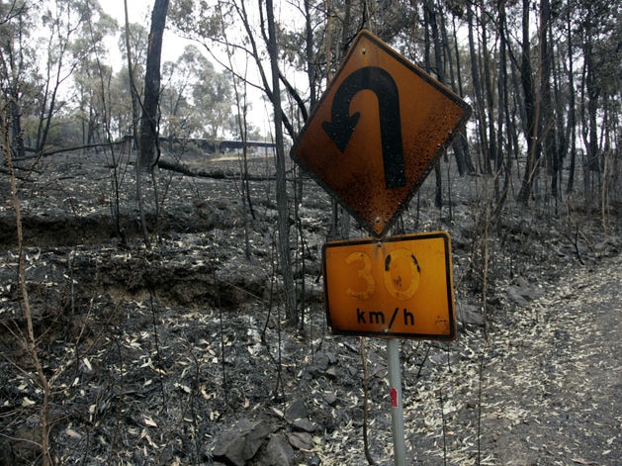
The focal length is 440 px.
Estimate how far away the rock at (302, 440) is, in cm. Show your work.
Edges: (288, 440), (313, 442)
True size ~ 19.7 cm
Size in pixels = sqrt((313 - 288)**2 + (442 - 440)**2) = 25 px
Depth = focal length * true size / size in pixels = 440 * 19.7 / 25 = 346.7 cm
